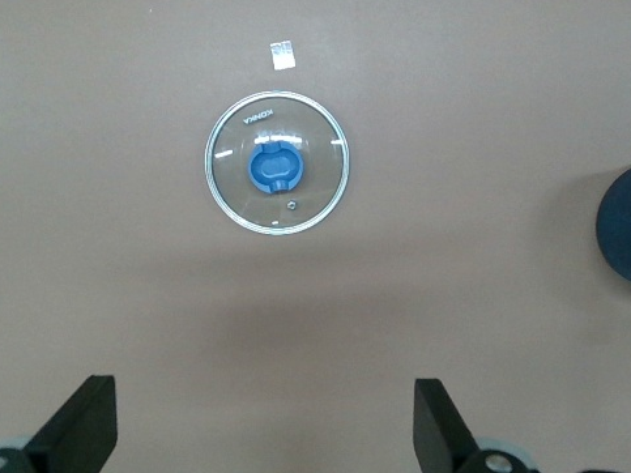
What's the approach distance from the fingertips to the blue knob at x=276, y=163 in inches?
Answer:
The blue knob at x=276, y=163: 16.3 inches.
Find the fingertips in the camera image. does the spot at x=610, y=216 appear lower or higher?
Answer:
The spot at x=610, y=216 is higher in the camera image.
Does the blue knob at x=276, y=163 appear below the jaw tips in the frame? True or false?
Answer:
False.
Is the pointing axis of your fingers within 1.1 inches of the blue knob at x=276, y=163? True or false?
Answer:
false
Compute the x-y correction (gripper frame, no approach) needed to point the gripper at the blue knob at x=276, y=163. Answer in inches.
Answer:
You'd move 0.6 inches to the left and 2.5 inches up.
